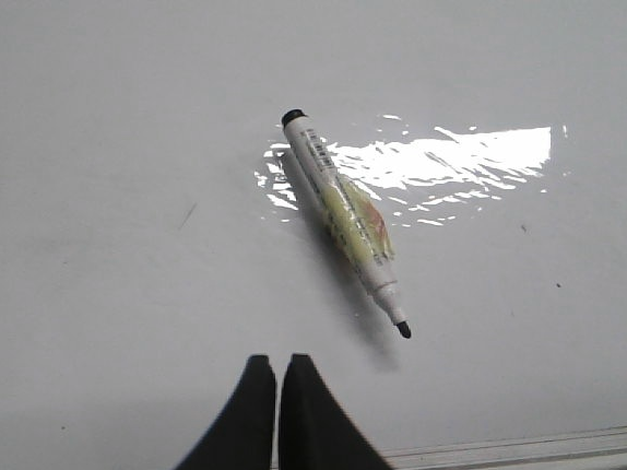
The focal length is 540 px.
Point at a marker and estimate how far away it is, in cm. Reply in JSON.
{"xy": [352, 218], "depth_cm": 26.3}
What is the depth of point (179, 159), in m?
0.299
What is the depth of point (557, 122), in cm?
31.6
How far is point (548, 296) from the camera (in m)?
0.275
